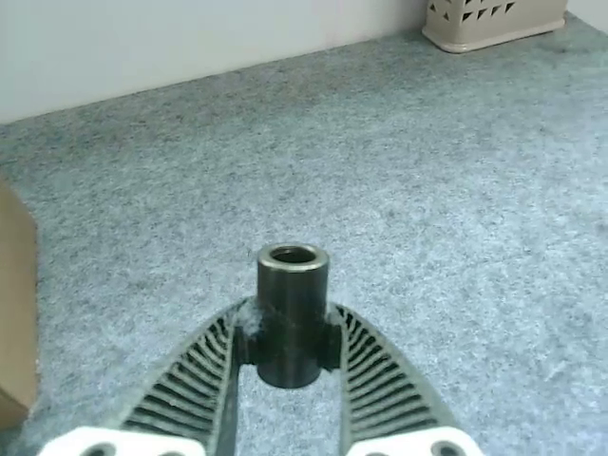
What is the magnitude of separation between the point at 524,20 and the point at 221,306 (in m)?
0.411

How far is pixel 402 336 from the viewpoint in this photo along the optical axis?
22.5cm

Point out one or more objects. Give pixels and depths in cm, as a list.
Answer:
- dark sleeve (292, 279): 10.1 cm

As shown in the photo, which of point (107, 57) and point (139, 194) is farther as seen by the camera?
point (107, 57)

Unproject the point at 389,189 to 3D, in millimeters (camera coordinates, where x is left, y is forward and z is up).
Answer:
(-53, 304, 27)

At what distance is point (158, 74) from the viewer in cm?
41.6

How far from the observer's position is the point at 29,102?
0.392 meters

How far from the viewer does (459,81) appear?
15.64 inches

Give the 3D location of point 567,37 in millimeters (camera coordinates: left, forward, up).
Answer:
(-262, 444, 198)

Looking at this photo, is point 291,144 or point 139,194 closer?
point 139,194

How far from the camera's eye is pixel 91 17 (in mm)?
364

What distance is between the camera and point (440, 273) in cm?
25.2

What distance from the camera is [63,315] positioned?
24.8 cm

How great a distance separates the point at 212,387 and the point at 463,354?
0.162m

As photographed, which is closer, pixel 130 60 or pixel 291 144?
pixel 291 144

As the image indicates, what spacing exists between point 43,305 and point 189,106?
0.218 meters

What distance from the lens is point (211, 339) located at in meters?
0.103

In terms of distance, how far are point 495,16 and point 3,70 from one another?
1.484 feet
